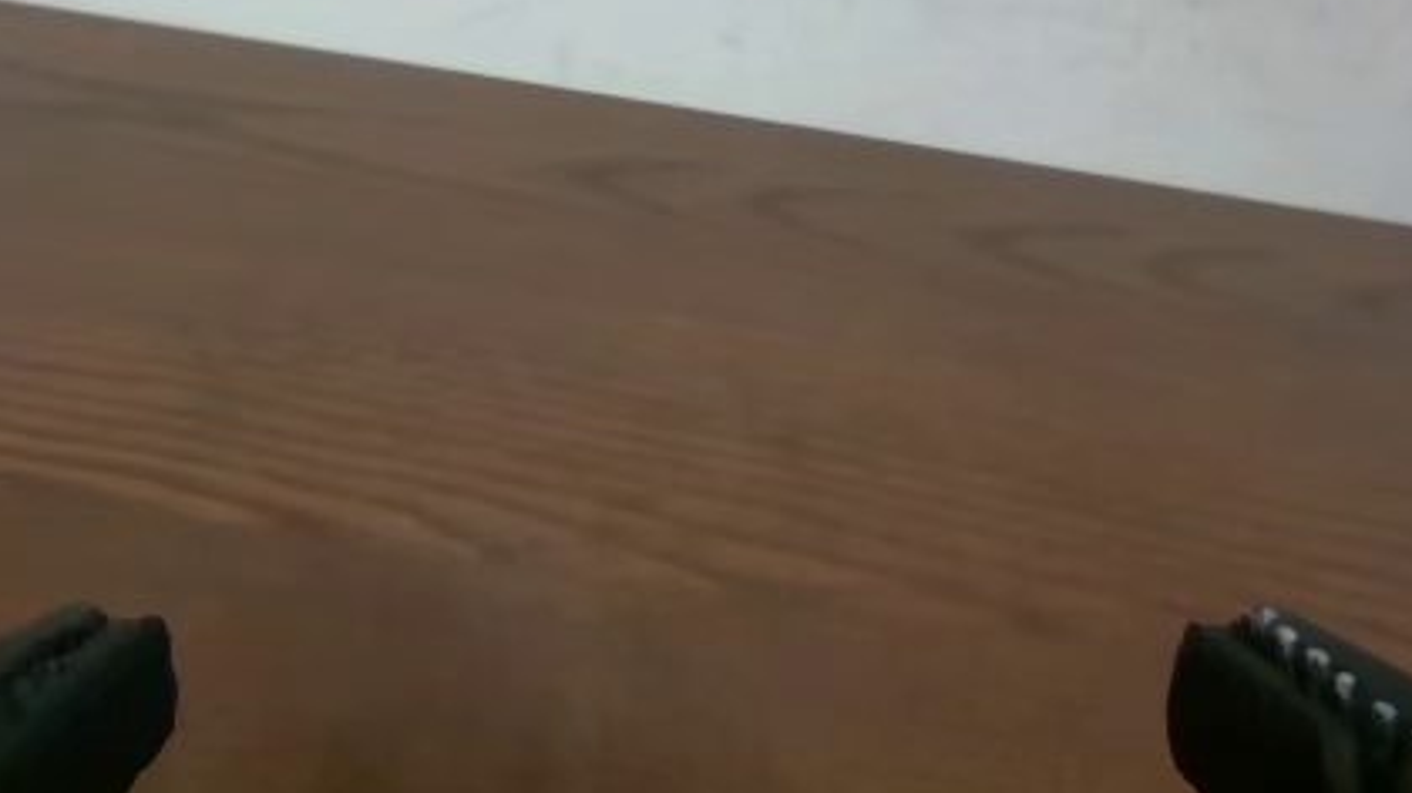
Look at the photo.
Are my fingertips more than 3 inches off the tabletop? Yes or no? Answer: Yes
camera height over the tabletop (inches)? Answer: 9.7 inches
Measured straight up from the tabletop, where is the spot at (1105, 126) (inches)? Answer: 1.1 inches
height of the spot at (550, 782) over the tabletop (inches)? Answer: 0.0 inches
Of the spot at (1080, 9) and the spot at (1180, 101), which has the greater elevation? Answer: The spot at (1080, 9)
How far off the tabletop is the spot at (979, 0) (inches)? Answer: 3.4 inches
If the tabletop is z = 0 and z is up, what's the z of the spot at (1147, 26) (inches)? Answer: 3.5 inches
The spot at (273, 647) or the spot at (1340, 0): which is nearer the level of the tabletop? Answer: The spot at (273, 647)
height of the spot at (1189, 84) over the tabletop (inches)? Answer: 2.4 inches
